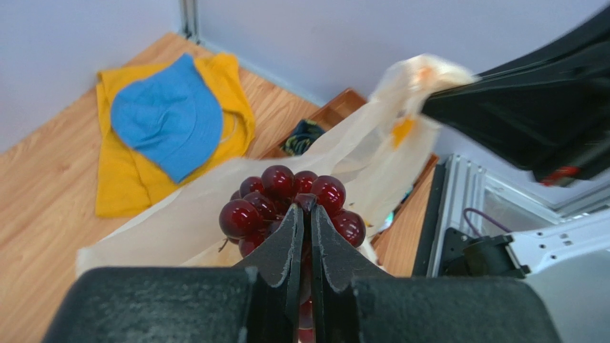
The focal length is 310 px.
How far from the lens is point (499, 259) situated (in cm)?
45.6

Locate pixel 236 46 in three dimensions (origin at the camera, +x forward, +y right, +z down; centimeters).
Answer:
(77.7, -18.5, -32.2)

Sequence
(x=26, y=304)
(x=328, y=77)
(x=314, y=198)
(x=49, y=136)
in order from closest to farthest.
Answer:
(x=314, y=198)
(x=26, y=304)
(x=49, y=136)
(x=328, y=77)

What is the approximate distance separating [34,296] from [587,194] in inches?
41.24

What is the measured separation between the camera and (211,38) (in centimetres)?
79.0

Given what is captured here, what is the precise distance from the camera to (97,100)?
58.3 centimetres

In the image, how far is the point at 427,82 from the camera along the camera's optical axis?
0.19 m

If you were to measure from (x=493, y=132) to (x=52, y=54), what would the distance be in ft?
2.06

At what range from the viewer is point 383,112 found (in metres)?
0.21

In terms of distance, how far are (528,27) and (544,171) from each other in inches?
18.12

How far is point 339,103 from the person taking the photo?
2.335 feet

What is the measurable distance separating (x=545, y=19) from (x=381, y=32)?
26.9 cm

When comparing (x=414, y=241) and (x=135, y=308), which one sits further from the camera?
(x=414, y=241)

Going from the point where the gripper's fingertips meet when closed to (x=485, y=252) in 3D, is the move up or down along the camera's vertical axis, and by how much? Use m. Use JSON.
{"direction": "down", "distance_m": 0.100}

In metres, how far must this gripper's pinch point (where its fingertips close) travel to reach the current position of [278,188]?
0.03

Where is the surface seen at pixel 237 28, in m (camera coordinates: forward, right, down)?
(0.737, -0.173, -0.350)

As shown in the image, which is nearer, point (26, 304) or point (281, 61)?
point (26, 304)

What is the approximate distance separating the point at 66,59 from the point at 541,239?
0.80 meters

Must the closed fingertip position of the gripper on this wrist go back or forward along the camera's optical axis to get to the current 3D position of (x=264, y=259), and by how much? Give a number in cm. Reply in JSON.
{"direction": "back", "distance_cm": 6.7}

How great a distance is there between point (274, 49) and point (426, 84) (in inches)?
24.41

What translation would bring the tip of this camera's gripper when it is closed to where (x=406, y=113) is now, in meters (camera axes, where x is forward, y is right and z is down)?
(0.059, 0.066, -0.060)

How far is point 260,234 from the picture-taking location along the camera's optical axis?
0.16 meters

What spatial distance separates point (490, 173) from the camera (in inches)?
29.95

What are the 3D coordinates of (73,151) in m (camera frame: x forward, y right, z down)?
(0.521, -0.402, -0.039)

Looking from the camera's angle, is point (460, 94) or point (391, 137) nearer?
point (460, 94)

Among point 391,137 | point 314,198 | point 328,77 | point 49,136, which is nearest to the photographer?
point 314,198

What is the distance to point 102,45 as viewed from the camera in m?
0.57
